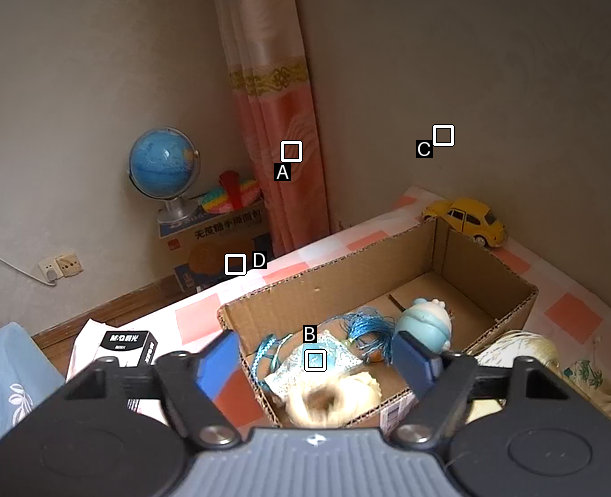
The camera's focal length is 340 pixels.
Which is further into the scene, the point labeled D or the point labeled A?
The point labeled D
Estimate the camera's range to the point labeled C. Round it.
Approximately 44 cm
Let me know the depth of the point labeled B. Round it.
Approximately 25 cm
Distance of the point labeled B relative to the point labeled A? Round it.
Approximately 61 cm
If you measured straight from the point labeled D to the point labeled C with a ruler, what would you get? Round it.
Approximately 77 cm
